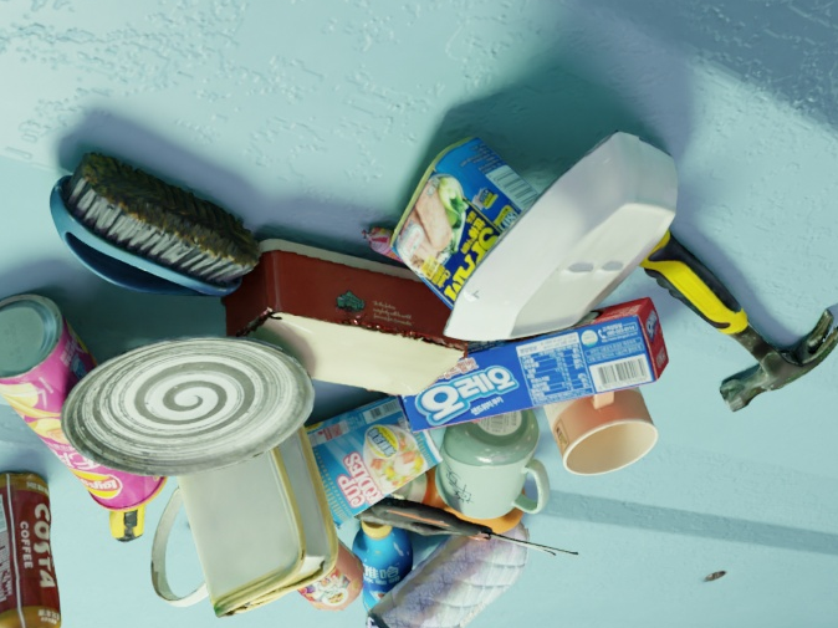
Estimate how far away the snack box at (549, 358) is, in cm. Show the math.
Edge pixels: (400, 401), (663, 335)
Real size ≈ 21.2 cm
Apparent size = √((663 − 400)² + (401 − 335)²) = 271 px
Focal length ≈ 1140 px
Distance = focal length × real size ÷ apparent size = 1140 × 21.2 ÷ 271 = 89.2 cm
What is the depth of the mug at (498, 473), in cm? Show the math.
Edge pixels: (436, 489), (545, 468)
Real size ≈ 10.1 cm
Apparent size = √((545 − 436)² + (489 − 468)²) = 111 px
Distance = focal length × real size ÷ apparent size = 1140 × 10.1 ÷ 111 = 103.7 cm
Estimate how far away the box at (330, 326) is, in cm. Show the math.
Edge pixels: (222, 299), (465, 354)
Real size ≈ 18.0 cm
Apparent size = √((465 − 222)² + (354 − 299)²) = 249 px
Distance = focal length × real size ÷ apparent size = 1140 × 18.0 ÷ 249 = 82.4 cm
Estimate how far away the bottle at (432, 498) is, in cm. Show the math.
Edge pixels: (411, 480), (521, 520)
Real size ≈ 11.5 cm
Apparent size = √((521 − 411)² + (520 − 480)²) = 117 px
Distance = focal length × real size ÷ apparent size = 1140 × 11.5 ÷ 117 = 112.1 cm
